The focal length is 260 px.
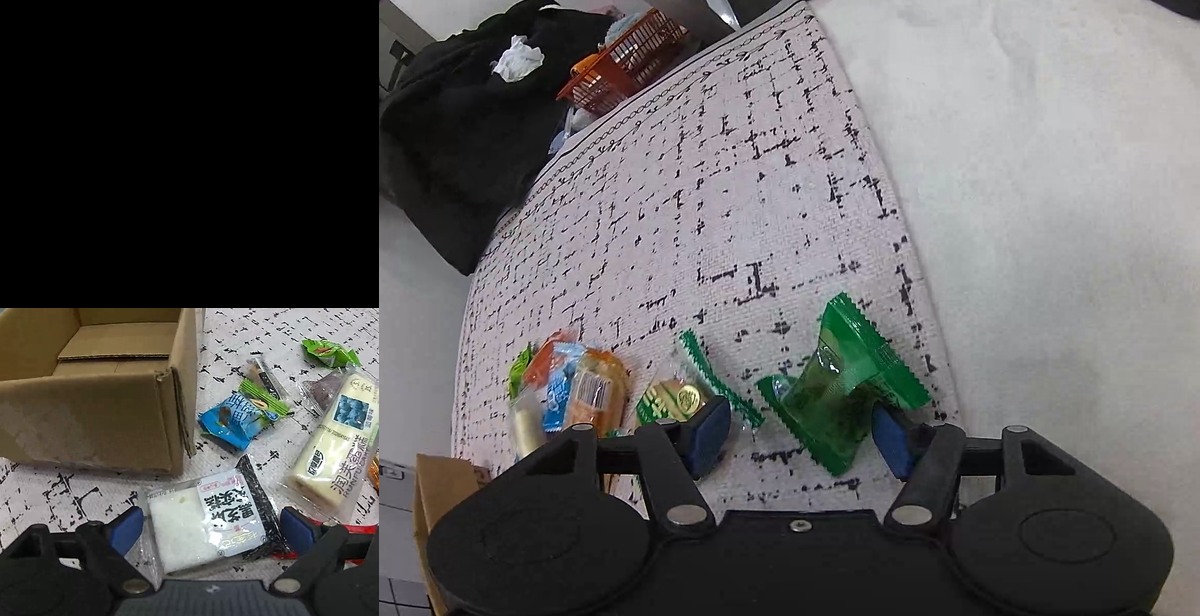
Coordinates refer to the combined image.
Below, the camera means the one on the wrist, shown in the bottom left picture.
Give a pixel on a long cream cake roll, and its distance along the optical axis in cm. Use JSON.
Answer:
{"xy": [336, 443], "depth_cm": 15.5}

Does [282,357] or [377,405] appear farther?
[282,357]

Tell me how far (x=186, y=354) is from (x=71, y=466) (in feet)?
0.407

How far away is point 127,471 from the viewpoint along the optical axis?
180mm

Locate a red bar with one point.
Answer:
(357, 530)

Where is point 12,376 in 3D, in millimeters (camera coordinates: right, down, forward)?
(-147, -67, 166)

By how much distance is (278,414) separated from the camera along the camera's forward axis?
183 mm

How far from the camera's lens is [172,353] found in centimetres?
9.9

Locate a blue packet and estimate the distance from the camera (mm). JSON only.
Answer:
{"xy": [235, 419], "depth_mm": 181}

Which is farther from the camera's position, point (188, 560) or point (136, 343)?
point (136, 343)

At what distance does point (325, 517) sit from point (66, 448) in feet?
0.556

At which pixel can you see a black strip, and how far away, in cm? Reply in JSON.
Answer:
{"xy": [258, 496], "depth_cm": 14.5}

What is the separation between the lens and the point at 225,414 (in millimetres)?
187

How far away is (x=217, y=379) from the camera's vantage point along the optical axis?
22.4 centimetres

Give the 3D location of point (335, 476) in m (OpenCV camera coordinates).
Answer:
(0.093, 0.011, 0.146)

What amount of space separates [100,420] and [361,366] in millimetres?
284

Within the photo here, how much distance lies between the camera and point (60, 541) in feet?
0.284

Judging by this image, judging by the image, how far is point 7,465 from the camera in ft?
0.608

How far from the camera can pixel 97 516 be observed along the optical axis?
0.541 feet

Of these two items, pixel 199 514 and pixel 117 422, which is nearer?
pixel 117 422

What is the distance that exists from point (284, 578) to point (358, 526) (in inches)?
4.66
